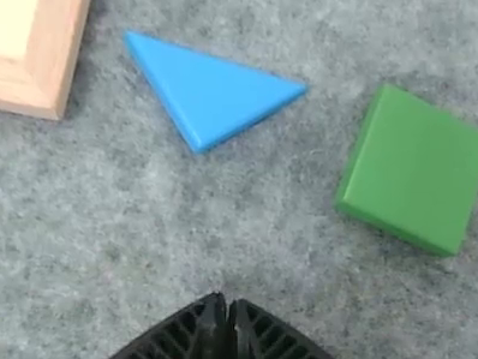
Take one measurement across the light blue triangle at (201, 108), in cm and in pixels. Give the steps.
Physical span: about 2.4 cm
Edges: (190, 146), (217, 58)
Apparent span = sqrt((217 - 190)^2 + (146 - 58)^2) = 92 px
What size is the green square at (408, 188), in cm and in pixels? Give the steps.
Physical span: about 3.6 cm
Edges: (391, 233), (441, 109)
Apparent span = sqrt((441 - 391)^2 + (233 - 109)^2) = 134 px
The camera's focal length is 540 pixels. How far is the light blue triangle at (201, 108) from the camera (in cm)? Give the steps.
Depth = focal length * physical span / apparent span = 540 * 2.4 / 92 = 14.1 cm
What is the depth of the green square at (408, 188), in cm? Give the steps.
Depth = focal length * physical span / apparent span = 540 * 3.6 / 134 = 14.5 cm
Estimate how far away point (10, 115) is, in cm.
13.4
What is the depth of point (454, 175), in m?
0.145
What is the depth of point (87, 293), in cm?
13.2
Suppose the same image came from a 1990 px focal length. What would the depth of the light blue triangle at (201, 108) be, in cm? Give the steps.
Depth = focal length * physical span / apparent span = 1990 * 2.4 / 92 = 51.9 cm
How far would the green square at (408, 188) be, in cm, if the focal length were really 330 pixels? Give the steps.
Depth = focal length * physical span / apparent span = 330 * 3.6 / 134 = 8.9 cm
